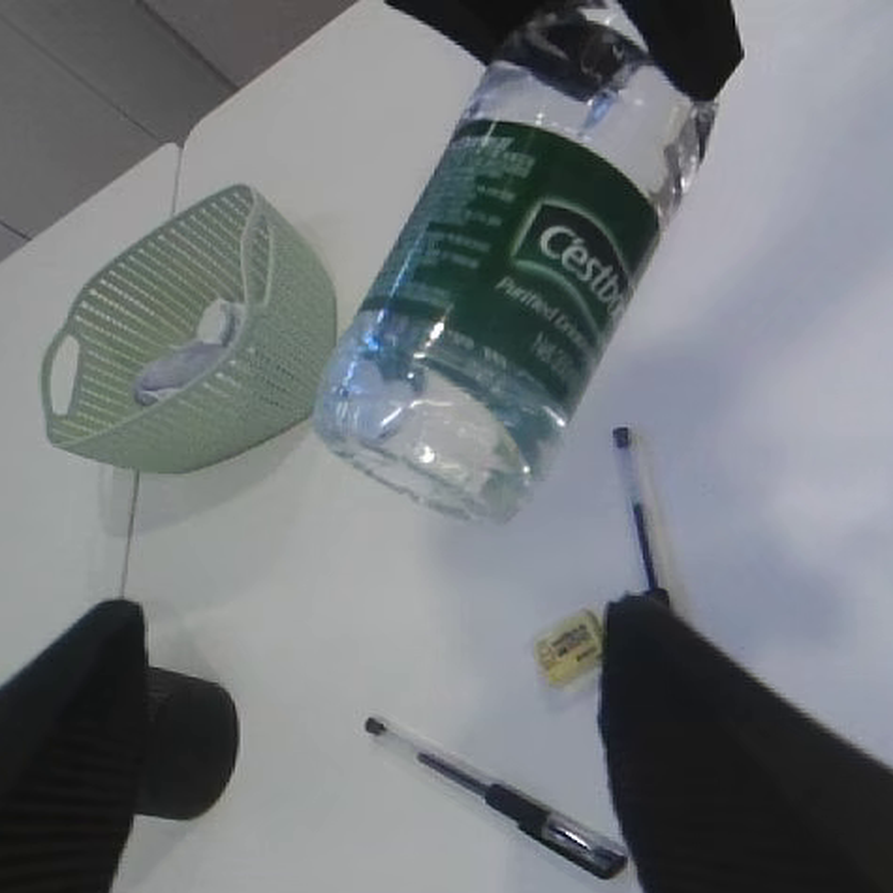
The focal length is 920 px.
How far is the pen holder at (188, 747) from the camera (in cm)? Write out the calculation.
Real span ~ 7.9 cm
Edge pixels: (183, 820), (197, 678)
Apparent span = sqrt((197 - 183)**2 + (820 - 678)**2) = 143 px
Distance = focal length * real span / apparent span = 920 * 7.9 / 143 = 50.8 cm
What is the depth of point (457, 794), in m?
0.44
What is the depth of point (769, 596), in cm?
38.0
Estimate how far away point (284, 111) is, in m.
0.81
